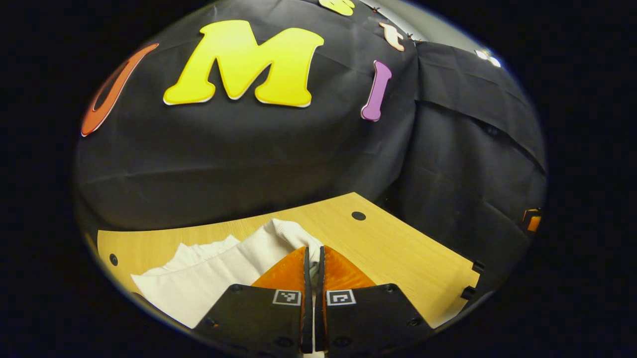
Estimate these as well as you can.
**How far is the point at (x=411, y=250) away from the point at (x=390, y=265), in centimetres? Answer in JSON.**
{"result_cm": 11.6}

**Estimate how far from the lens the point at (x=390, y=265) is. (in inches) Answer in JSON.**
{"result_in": 12.6}

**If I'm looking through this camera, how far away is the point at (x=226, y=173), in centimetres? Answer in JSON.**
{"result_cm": 36.5}

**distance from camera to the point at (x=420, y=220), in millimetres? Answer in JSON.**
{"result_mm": 809}

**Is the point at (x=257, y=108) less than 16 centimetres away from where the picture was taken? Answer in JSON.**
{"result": false}

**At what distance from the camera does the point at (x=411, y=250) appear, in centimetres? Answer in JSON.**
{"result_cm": 37.9}

